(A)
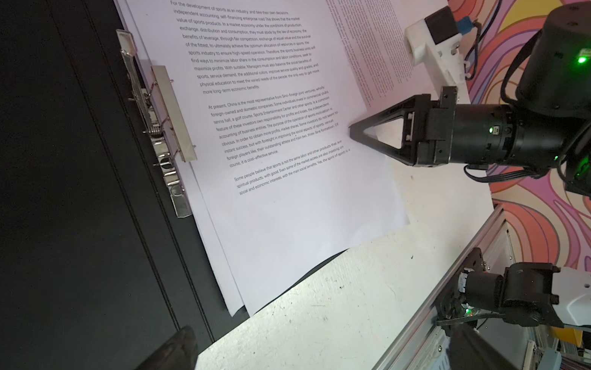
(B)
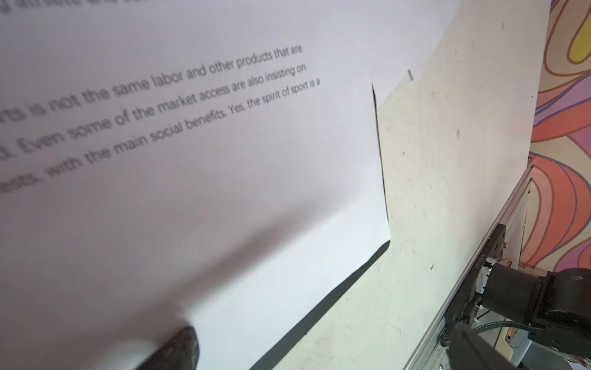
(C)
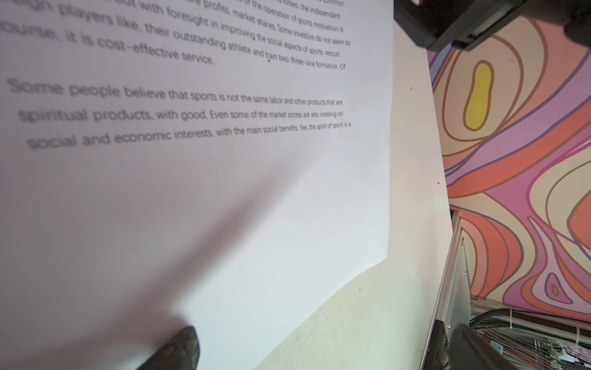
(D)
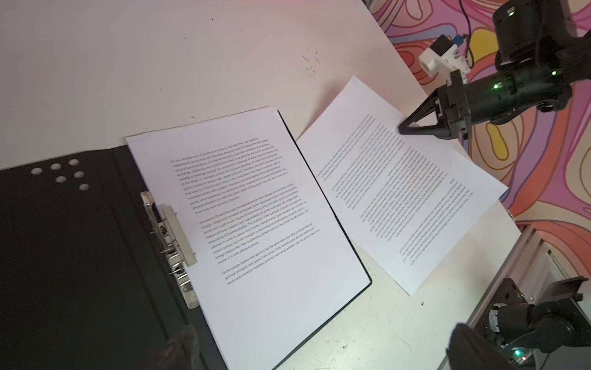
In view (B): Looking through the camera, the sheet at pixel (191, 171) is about 9.0 centimeters away.
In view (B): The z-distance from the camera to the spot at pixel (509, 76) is 28.1 centimeters.
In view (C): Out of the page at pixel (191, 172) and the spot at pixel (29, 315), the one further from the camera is the page at pixel (191, 172).
